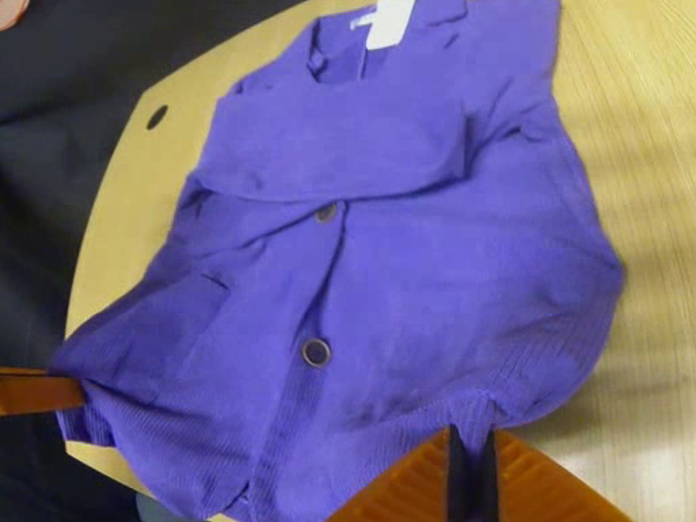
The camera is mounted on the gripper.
further back: the spot at pixel (x=379, y=248) or the spot at pixel (x=514, y=448): The spot at pixel (x=379, y=248).
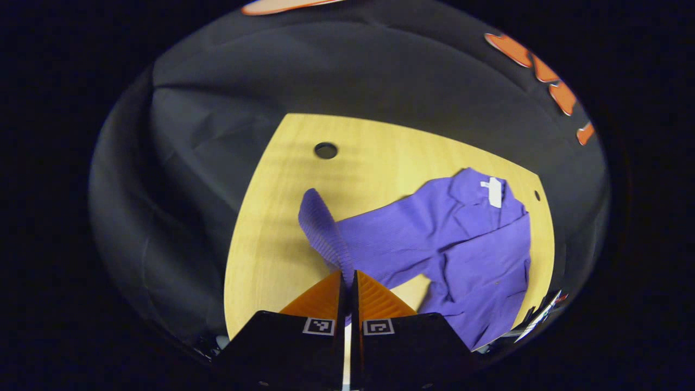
further back: the spot at pixel (x=319, y=81) or the spot at pixel (x=450, y=295): The spot at pixel (x=319, y=81).
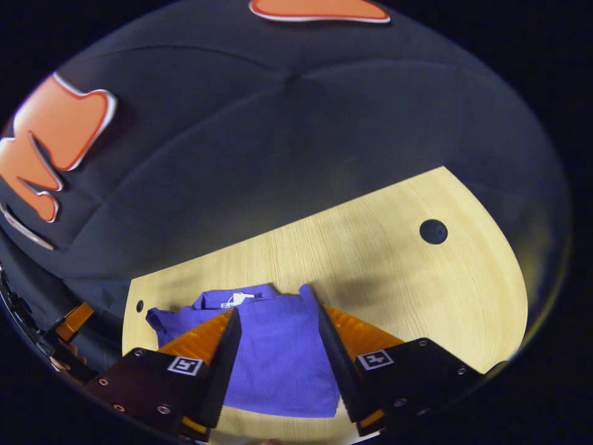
further back: the purple garment seen at (x=276, y=358) or the spot at pixel (x=347, y=94): The purple garment seen at (x=276, y=358).
